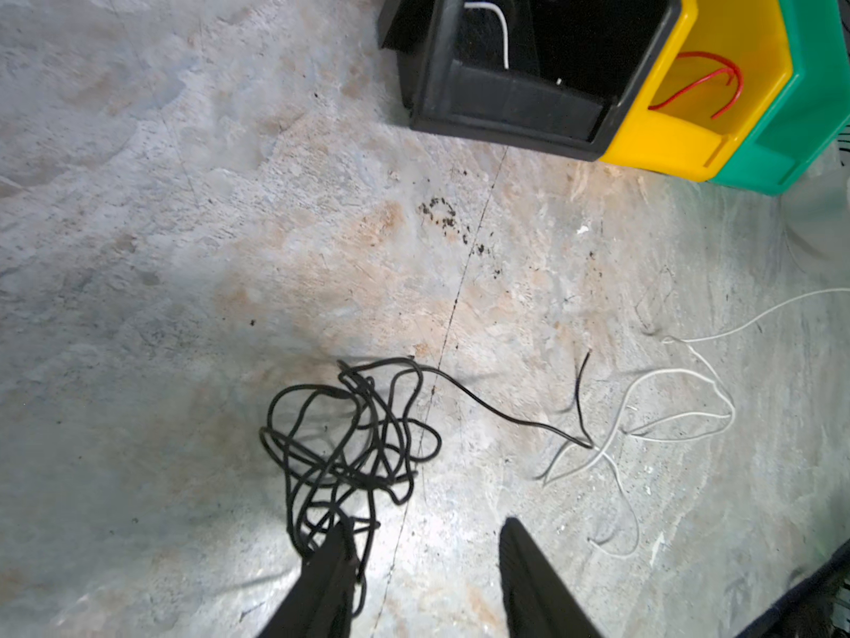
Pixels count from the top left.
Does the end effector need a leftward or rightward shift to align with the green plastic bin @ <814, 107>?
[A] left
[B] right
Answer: B
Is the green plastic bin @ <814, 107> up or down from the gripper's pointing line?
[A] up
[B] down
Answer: A
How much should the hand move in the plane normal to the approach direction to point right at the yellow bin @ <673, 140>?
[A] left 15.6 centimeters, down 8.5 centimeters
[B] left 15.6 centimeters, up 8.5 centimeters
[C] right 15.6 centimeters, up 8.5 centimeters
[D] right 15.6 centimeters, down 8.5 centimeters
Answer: C
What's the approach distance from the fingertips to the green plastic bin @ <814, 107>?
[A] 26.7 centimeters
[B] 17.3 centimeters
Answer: A
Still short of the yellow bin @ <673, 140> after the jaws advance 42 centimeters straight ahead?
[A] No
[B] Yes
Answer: A
